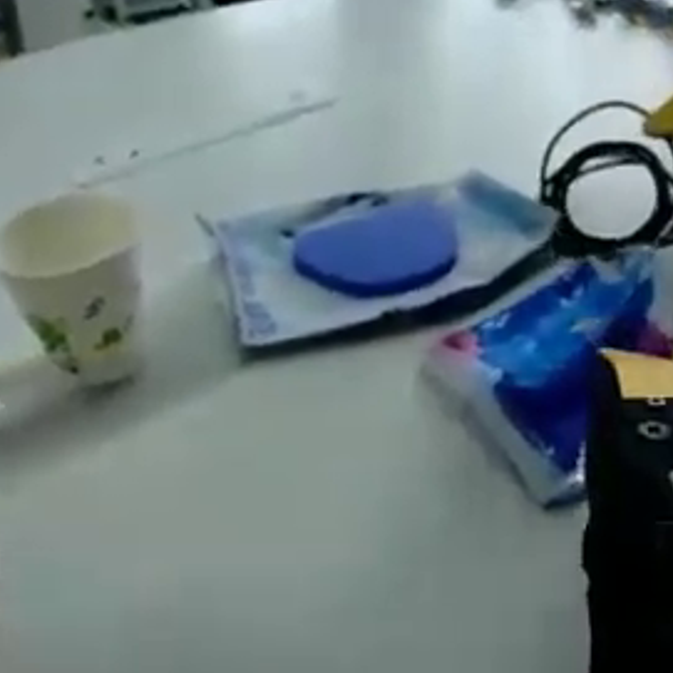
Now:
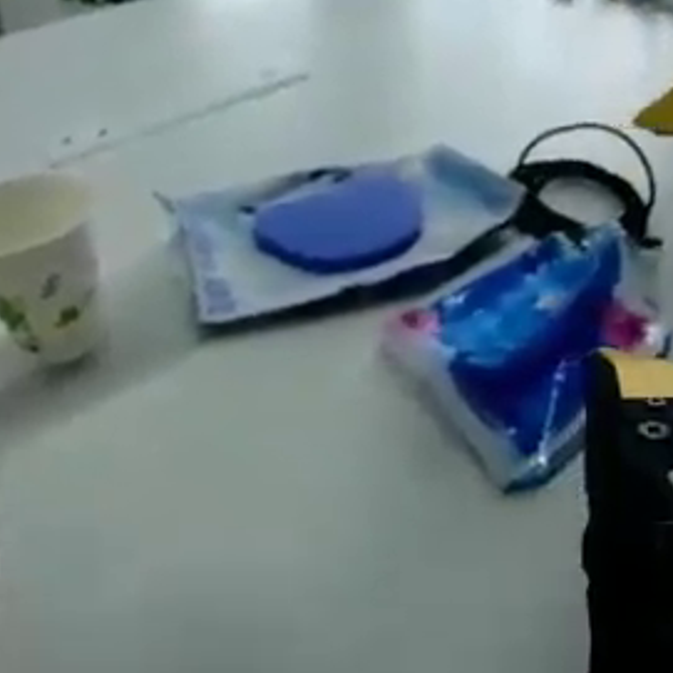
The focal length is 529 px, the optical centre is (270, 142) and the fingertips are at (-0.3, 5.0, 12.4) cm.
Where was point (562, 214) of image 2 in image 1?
[593, 236]
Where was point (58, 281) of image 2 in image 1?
[102, 304]
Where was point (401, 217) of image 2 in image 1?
[437, 242]
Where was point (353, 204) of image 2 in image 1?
[390, 229]
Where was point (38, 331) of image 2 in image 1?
[78, 352]
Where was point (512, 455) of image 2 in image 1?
[552, 474]
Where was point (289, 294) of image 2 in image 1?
[329, 317]
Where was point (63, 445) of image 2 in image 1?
[102, 466]
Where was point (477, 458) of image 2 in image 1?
[519, 478]
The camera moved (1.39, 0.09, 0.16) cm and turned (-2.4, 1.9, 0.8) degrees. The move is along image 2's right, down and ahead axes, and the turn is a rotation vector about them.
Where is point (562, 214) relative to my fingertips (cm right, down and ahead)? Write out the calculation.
Same point in image 1: (593, 236)
Lens distortion: too large to triangulate
Estimated depth ≈ 30.1 cm
Right of the camera ≈ 18.8 cm
Down from the camera ≈ 4.6 cm
Offset = (right, down, depth) - fingertips = (18.8, 4.6, 30.1) - (-0.3, 5.0, 12.4) = (19.1, -0.4, 17.7) cm
Between the fingers? no
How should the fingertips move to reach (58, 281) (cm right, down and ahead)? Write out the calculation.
Same point in image 1: (102, 304)
Lens distortion: too large to triangulate
Estimated depth ≈ 21.3 cm
Right of the camera ≈ -9.3 cm
Down from the camera ≈ 6.1 cm
Offset = (right, down, depth) - fingertips = (-9.3, 6.1, 21.3) - (-0.3, 5.0, 12.4) = (-9.0, 1.1, 8.9) cm
Between the fingers? no
